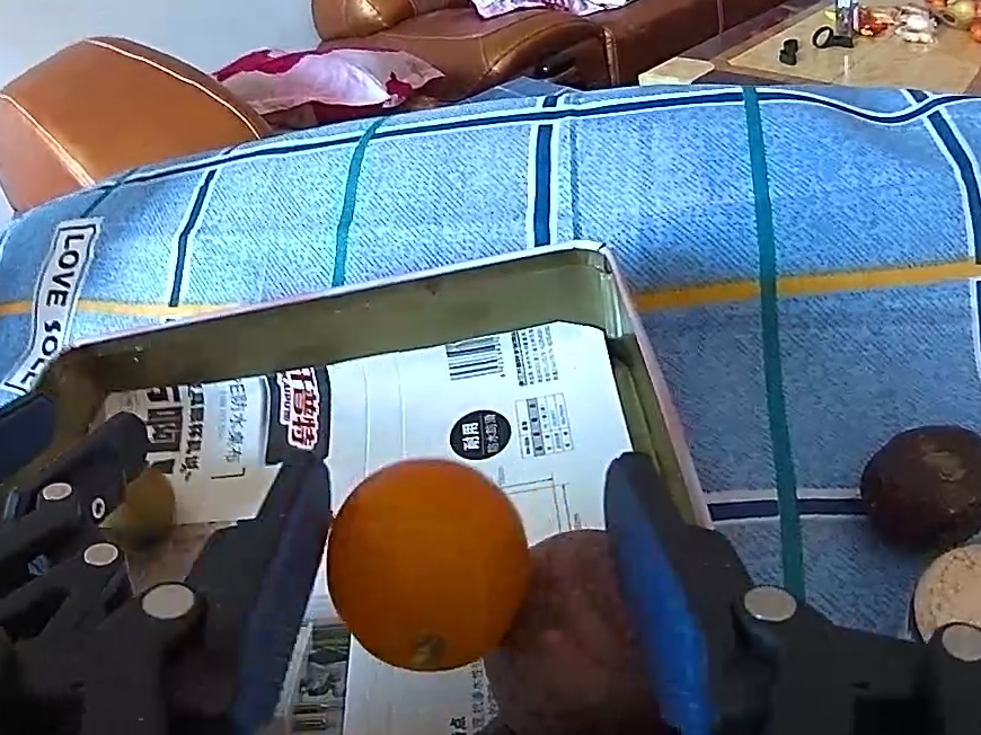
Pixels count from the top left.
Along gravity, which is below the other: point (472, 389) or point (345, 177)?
It's point (472, 389).
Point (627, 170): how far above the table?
Its height is 41 millimeters.
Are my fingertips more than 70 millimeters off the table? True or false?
false
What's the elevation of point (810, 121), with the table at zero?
It's 52 millimeters up.
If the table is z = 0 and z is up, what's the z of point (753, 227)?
It's 30 millimeters up.
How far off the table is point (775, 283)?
Its height is 18 millimeters.
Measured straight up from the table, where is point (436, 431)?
It's 0 millimeters up.
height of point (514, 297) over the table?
It's 28 millimeters up.
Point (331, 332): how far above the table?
Its height is 26 millimeters.
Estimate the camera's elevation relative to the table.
The camera is at 157 millimeters.
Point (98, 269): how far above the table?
It's 29 millimeters up.
